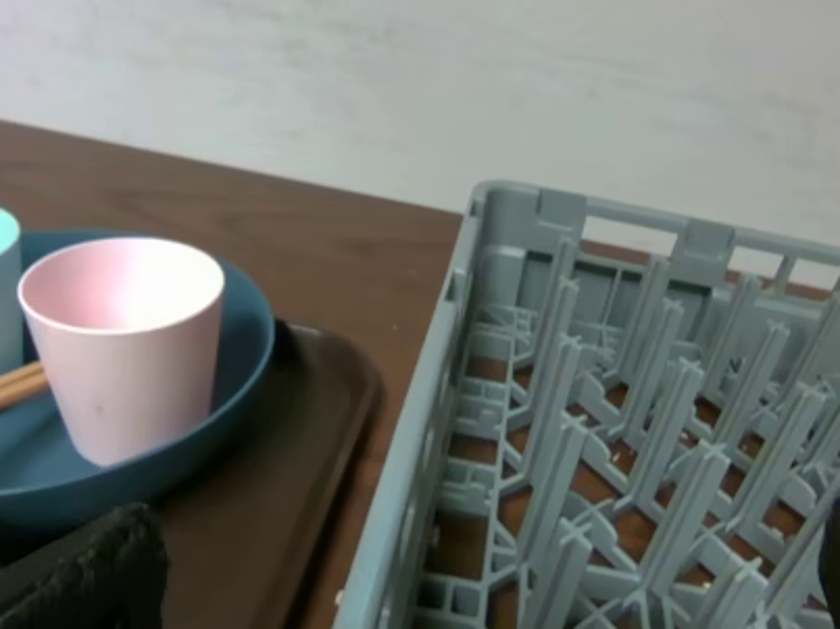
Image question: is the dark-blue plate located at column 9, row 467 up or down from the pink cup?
down
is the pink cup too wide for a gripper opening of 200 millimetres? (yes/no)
No
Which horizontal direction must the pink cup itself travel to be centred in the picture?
right
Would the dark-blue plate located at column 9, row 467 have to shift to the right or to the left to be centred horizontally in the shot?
right
